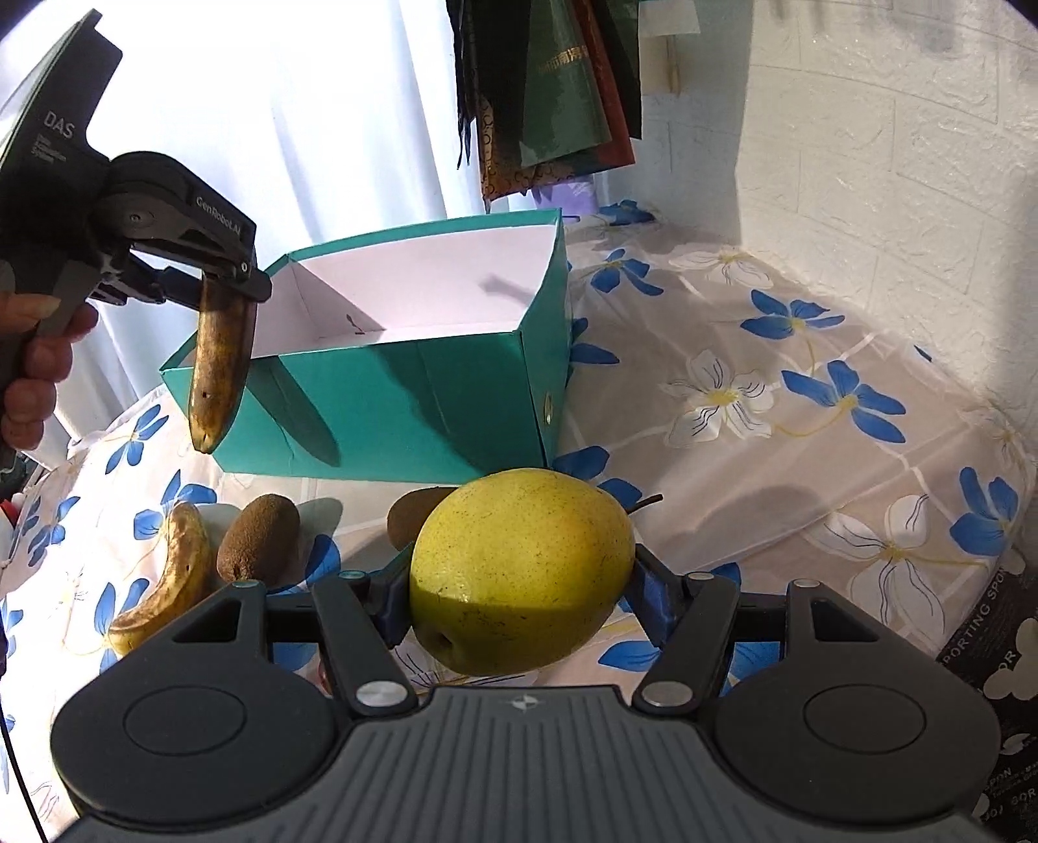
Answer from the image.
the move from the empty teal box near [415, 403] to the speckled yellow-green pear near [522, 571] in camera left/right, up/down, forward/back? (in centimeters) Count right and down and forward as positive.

(5.7, 4.6, -15.1)

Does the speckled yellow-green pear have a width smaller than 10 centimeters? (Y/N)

Y

